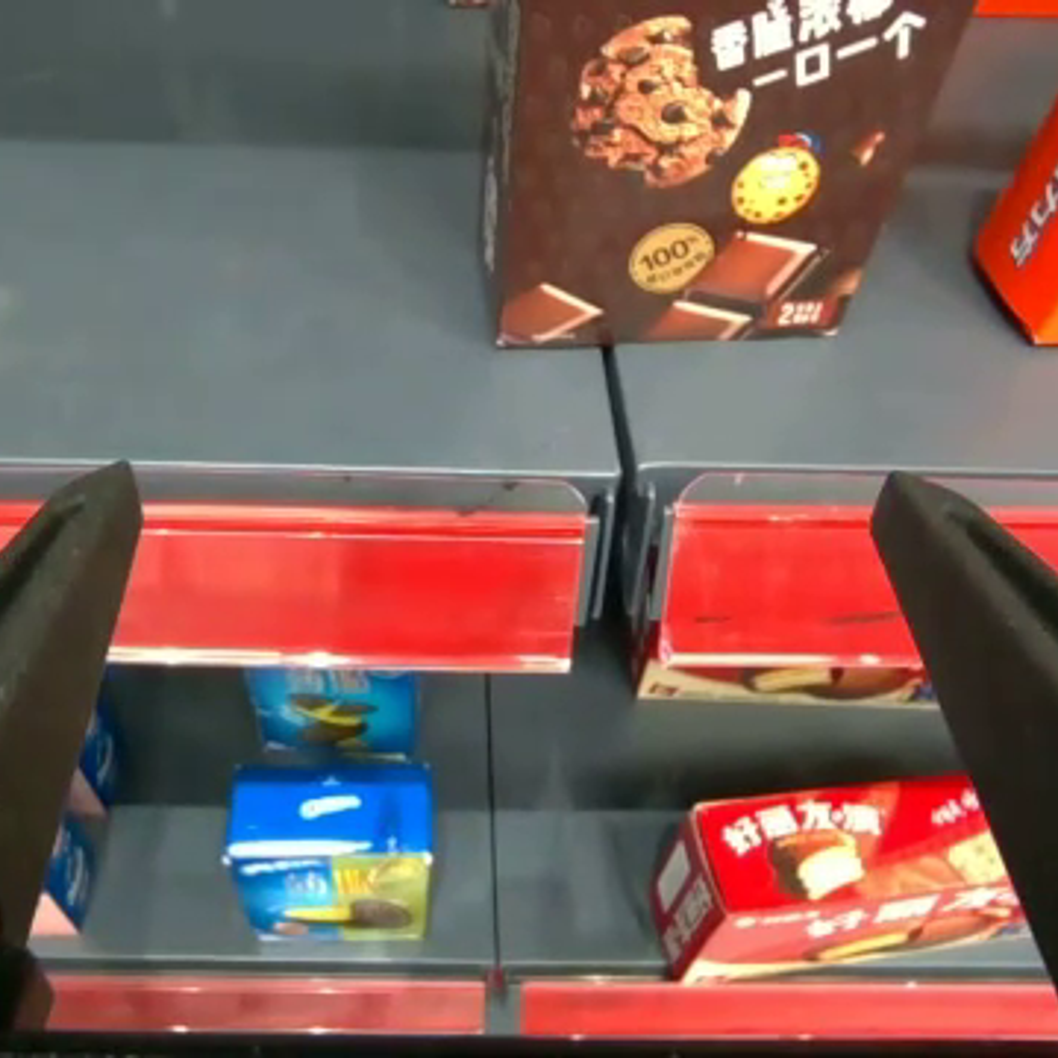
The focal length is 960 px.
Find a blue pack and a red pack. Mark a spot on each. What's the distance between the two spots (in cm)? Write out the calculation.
Blue pack: pixel (327, 824), depth ~ 46.7 cm
Red pack: pixel (833, 877), depth ~ 47.2 cm
Gap in the image plane ~ 25.1 cm
Depth gap = 47.2 - 46.7 = 0.5 cm
Distance = sqrt(gap in the image plane**2 + depth gap**2) = sqrt(25.1**2 + 0.5**2) = 25.1 cm
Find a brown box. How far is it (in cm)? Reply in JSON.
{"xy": [706, 121], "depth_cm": 20.3}
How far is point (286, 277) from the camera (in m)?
0.266
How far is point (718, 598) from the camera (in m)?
0.226
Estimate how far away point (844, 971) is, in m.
0.545
